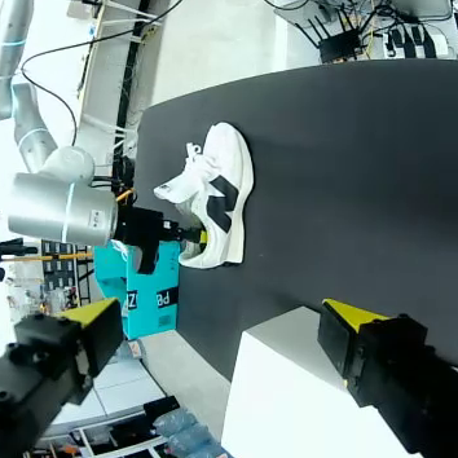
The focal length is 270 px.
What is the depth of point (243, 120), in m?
0.534
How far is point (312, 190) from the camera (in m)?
0.416
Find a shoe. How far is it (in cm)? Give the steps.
Pixel: (216, 196)
Endpoints: (191, 142), (237, 265)
Size in pixels = sqrt((237 - 191)**2 + (265 - 142)**2) = 131 px
Real size ~ 26.4 cm
Depth = focal length * real size / size in pixels = 270 * 26.4 / 131 = 54.4 cm
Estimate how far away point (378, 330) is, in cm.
6.8
